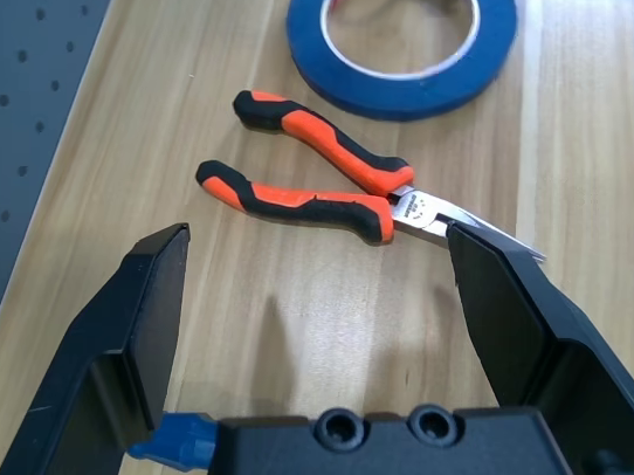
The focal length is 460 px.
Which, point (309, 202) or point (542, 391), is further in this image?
point (309, 202)

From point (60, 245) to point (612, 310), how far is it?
0.871 ft

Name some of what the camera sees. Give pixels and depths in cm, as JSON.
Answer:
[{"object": "pliers", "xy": [338, 210], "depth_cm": 21.4}]

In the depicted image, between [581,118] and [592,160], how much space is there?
2.4cm

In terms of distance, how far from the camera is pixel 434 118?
0.779 feet

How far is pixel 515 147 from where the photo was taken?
228 mm

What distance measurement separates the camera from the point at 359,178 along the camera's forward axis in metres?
0.22

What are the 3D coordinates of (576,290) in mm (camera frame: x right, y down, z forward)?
(115, 24, 204)

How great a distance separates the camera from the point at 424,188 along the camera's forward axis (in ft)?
0.74

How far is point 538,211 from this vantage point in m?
0.22

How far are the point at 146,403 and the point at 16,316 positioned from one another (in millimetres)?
179

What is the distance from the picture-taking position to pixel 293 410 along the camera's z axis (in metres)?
0.20

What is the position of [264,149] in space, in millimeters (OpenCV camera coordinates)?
(-28, -47, 240)

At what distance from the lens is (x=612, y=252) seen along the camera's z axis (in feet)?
0.69

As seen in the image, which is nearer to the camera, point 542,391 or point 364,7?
point 542,391

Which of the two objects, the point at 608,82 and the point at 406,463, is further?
the point at 608,82

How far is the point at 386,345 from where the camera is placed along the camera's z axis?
20.4 centimetres

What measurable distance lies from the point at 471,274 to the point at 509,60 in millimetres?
177
